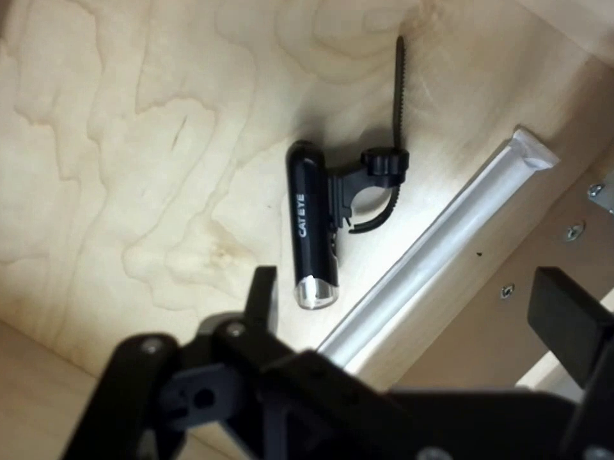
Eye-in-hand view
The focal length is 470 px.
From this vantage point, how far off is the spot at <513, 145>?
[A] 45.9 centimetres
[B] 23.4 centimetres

[B] 23.4 centimetres

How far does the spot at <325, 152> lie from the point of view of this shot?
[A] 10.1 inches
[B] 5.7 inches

[A] 10.1 inches

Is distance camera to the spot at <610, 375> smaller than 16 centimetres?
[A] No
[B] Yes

[B] Yes

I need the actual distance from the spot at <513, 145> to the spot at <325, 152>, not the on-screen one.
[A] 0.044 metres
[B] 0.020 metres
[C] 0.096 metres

[C] 0.096 metres

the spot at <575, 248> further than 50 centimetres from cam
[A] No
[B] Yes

[A] No

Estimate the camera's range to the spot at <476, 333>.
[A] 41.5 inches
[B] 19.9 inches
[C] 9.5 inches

[C] 9.5 inches

